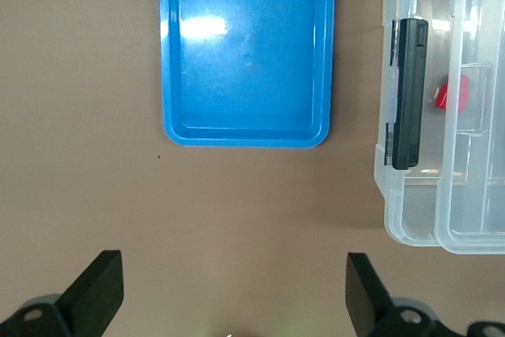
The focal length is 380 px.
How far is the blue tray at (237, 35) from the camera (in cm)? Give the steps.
Actual size ≈ 26.3 cm
Edge pixels: (161, 35), (331, 35)
Size in the image = 331 − 161 = 170 px
Distance from the camera = focal length × actual size ÷ size in the image = 380 × 26.3 ÷ 170 = 58.8 cm
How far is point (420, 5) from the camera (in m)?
0.589
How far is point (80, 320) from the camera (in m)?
0.117
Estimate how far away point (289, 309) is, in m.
0.697
